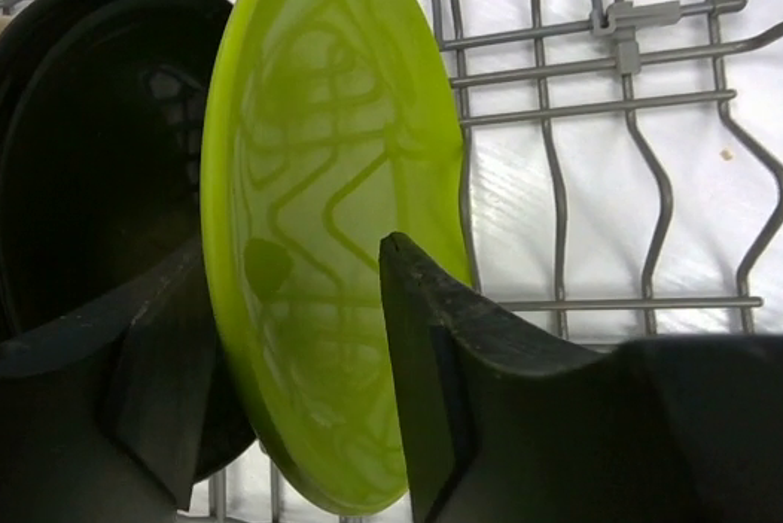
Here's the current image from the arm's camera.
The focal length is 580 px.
In screen terms, is the dish rack at pixel (x=585, y=52) up or down from the lime green plate at pixel (x=331, y=149)? Answer: up
Moving the lime green plate at pixel (x=331, y=149) horizontally to reach the black plate at pixel (x=70, y=186): right or left? Answer: left
Is the black plate at pixel (x=70, y=186) a place that the dish rack at pixel (x=585, y=52) reaches by moving closer to the camera or farther from the camera? Answer: closer
left or right: which way does the black plate at pixel (x=70, y=186) go to reach the dish rack at pixel (x=585, y=52)? Answer: right
